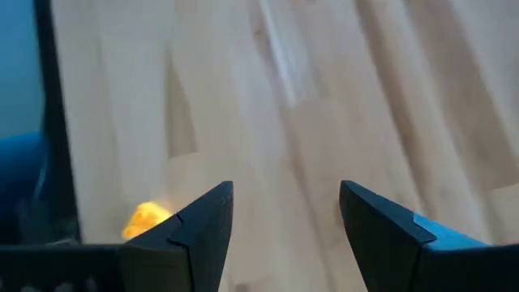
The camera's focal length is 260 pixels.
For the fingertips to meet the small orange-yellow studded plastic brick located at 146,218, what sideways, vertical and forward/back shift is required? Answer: 0.114 metres left / 0.082 metres down / 0.095 metres forward
